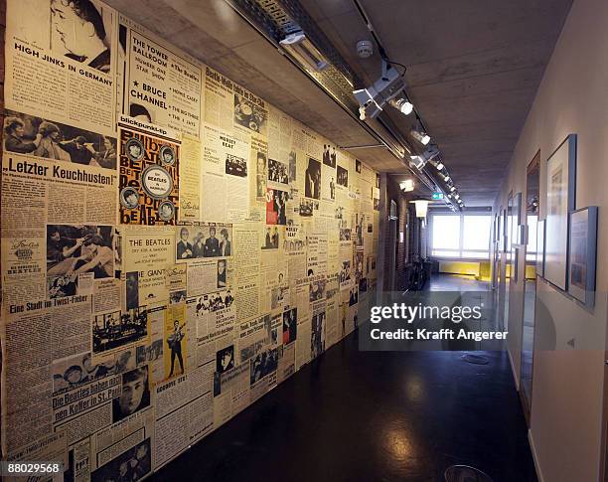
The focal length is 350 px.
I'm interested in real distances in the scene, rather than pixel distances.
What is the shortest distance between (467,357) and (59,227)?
415 centimetres

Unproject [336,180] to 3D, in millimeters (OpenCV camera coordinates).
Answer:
(387, -727, 4219)

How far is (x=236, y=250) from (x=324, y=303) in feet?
5.77

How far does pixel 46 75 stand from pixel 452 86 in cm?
251

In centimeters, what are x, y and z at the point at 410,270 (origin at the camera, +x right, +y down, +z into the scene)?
(267, 74, 878)

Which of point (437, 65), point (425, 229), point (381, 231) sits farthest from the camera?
point (425, 229)

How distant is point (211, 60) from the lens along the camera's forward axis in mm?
2205

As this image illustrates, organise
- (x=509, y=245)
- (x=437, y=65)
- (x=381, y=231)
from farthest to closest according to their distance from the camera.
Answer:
(x=381, y=231) → (x=509, y=245) → (x=437, y=65)

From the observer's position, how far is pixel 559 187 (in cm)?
173

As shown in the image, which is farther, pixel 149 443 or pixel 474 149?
pixel 474 149

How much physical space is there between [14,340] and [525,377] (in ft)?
11.0

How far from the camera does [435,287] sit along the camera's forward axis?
966 cm

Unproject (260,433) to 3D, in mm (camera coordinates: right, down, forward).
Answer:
(-299, 1335, 2436)

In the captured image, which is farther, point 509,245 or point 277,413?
point 509,245

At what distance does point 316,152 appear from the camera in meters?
3.73

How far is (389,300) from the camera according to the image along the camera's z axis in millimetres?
6352

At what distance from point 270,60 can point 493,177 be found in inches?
217

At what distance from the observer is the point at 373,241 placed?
559 cm

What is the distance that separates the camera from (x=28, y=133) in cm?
142

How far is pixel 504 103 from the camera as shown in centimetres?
292

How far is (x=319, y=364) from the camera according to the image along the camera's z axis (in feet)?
12.3

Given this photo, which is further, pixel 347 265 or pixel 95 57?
pixel 347 265

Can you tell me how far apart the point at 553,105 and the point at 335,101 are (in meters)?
1.37
